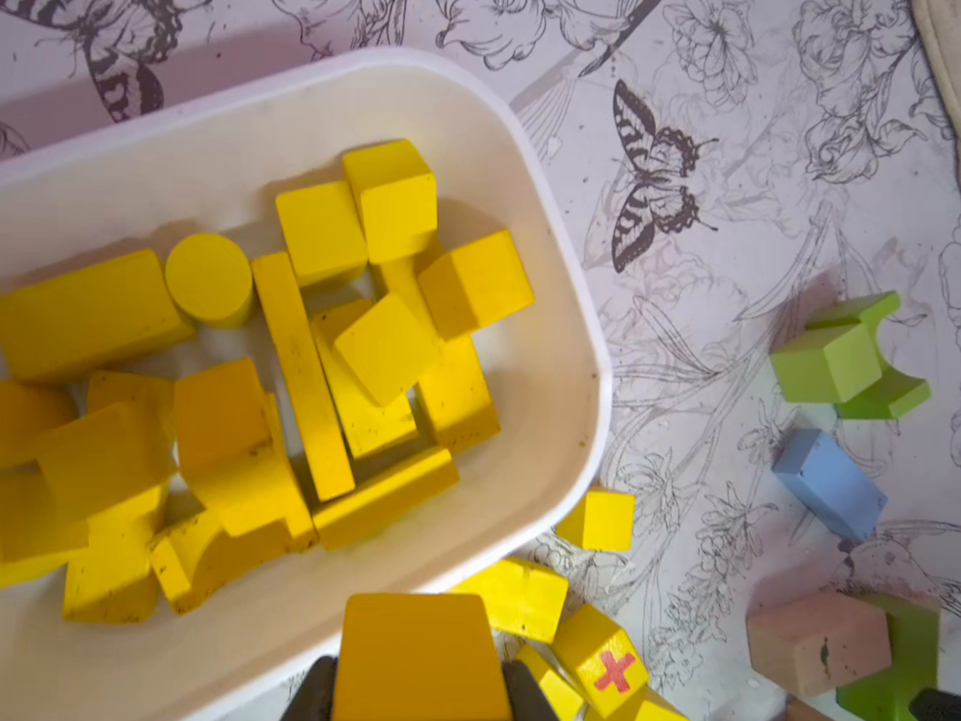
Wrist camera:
Split the photo with one vertical cut so the yellow block at [101, 315] and the red cross land in different parts: is the yellow block at [101, 315] in the right or left part?
Options: left | right
left
If you nudge a selection box from the red cross to the yellow block at [101, 315] on this image using arrow keys, do you press right or left?
Options: right | left
left
